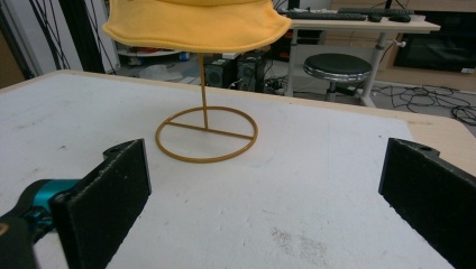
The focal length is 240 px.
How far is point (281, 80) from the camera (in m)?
2.229
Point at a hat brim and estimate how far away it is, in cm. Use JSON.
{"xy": [197, 26], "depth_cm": 22.1}
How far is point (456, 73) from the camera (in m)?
2.076
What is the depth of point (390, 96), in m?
2.010
